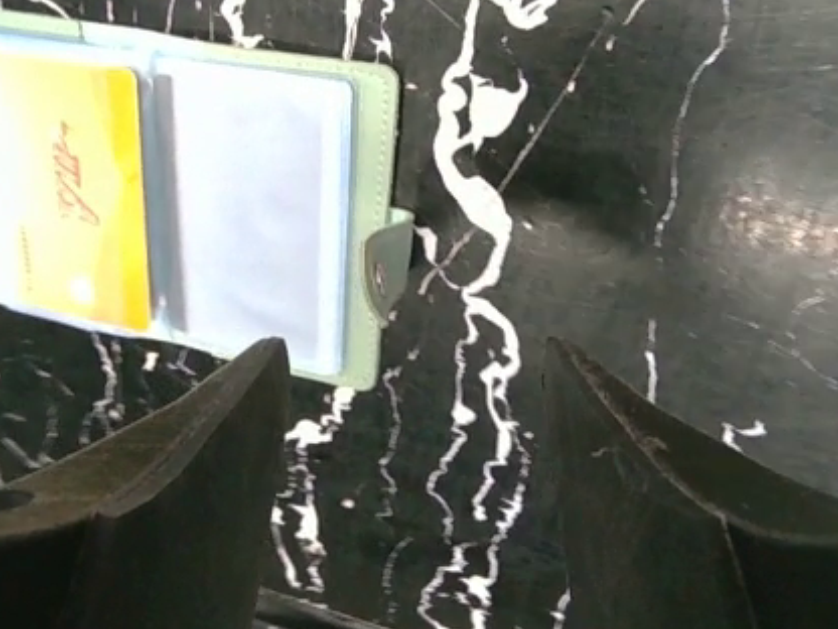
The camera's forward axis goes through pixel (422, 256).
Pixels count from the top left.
**Question:** State the position of the tan-orange credit card relative to the fingertips of the gripper as x, y, z values in mm, with the camera axes being x right, y up, z backward.
**Answer:** [-105, 64, -91]

